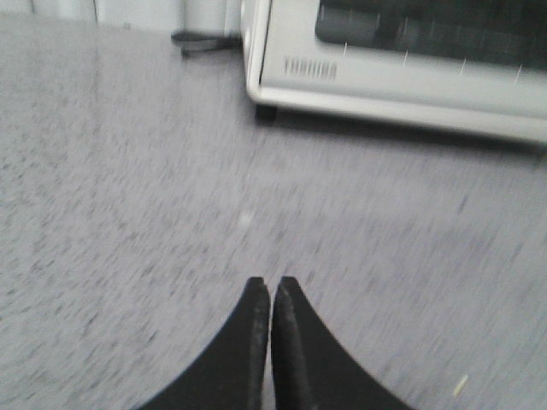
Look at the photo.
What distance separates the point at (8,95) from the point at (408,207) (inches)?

12.2 in

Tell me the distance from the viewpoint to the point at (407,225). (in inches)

10.0 in

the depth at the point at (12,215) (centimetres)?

21.2 cm

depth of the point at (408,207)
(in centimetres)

27.3 cm

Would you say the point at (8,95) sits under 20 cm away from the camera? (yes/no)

No

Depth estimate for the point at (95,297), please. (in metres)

0.176 m

